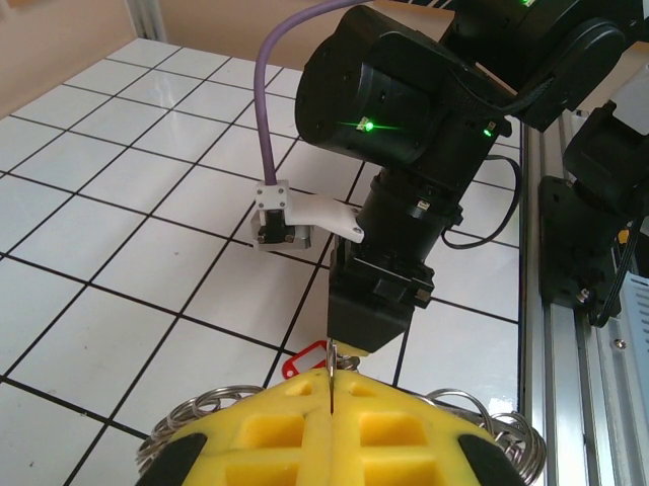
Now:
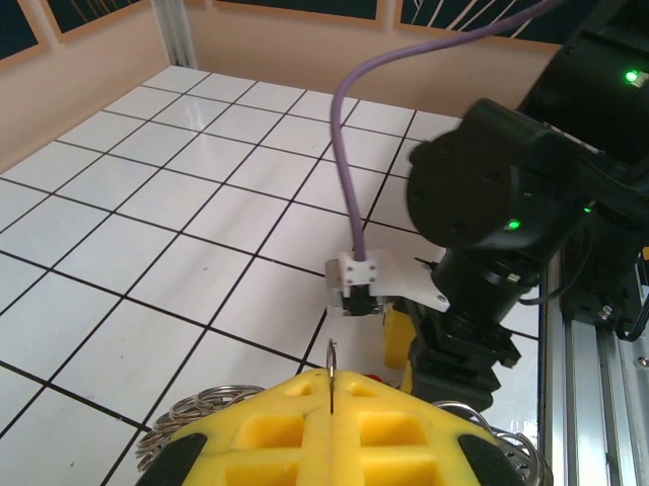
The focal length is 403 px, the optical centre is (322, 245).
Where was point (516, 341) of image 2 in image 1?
[497, 325]
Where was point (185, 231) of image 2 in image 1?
[154, 214]
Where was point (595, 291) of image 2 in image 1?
[574, 274]
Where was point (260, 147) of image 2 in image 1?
[234, 126]
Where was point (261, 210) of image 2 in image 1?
[235, 192]
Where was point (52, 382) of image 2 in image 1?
[8, 376]
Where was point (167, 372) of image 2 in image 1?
[136, 362]
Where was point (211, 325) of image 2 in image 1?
[183, 313]
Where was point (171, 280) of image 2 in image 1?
[140, 266]
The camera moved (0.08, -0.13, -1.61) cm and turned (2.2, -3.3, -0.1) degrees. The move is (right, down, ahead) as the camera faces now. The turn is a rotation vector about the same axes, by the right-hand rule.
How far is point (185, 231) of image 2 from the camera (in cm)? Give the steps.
In image 1: (154, 214)
Lens distortion: small
With the camera's turn undone = (154, 214) rotated by (-2.2, 3.3, 0.1) degrees = (181, 230)
Parallax in x = 181 - 185 = -4 px, too small to triangulate
Depth by eye ~ 47.5 cm
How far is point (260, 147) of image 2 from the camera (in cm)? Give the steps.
In image 1: (234, 126)
Lens distortion: small
With the camera's turn undone = (234, 126) rotated by (-2.2, 3.3, 0.1) degrees = (259, 144)
Parallax in y = 144 - 147 = -3 px, too small to triangulate
Depth by eye ~ 59.8 cm
